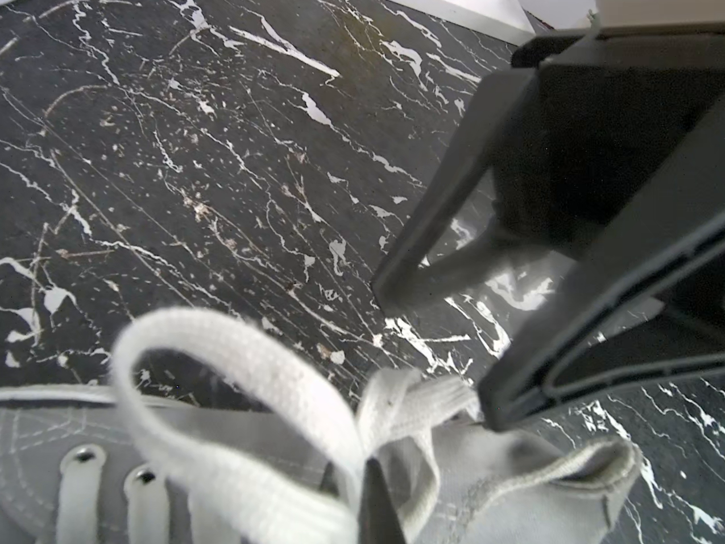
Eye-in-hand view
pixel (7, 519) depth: 9.3 cm
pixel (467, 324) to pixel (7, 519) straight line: 19.3 cm
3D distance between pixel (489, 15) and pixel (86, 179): 39.3 cm
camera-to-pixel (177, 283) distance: 16.6 cm
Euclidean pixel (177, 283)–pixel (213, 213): 3.9 cm
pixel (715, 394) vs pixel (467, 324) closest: pixel (467, 324)
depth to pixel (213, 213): 18.7 cm
